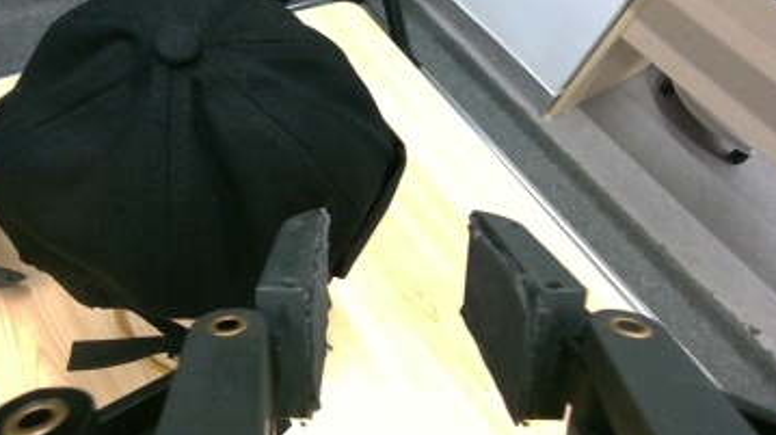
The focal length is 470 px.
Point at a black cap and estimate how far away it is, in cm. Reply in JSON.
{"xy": [184, 126], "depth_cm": 16.7}
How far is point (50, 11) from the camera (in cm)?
139.0
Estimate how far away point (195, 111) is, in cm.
16.9
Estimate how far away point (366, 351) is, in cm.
38.8
